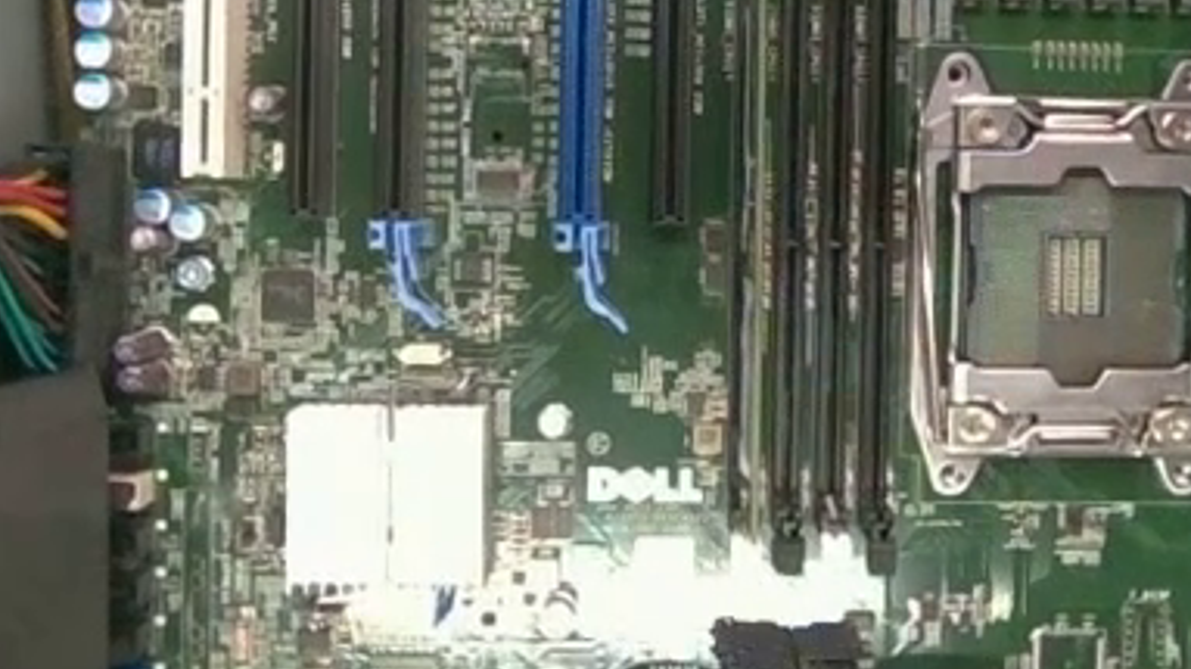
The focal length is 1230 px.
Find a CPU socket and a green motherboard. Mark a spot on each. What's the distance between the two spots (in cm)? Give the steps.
CPU socket: pixel (1077, 318), depth ~ 28.9 cm
Green motherboard: pixel (480, 409), depth ~ 28.1 cm
Gap in the image plane ~ 14.0 cm
Depth gap = 28.9 - 28.1 = 0.8 cm
Total distance = sqrt(gap in the image plane**2 + depth gap**2) = sqrt(14.0**2 + 0.8**2) = 14.0 cm
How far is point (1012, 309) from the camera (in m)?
0.288
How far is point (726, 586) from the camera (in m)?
0.287
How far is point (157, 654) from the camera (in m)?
0.283
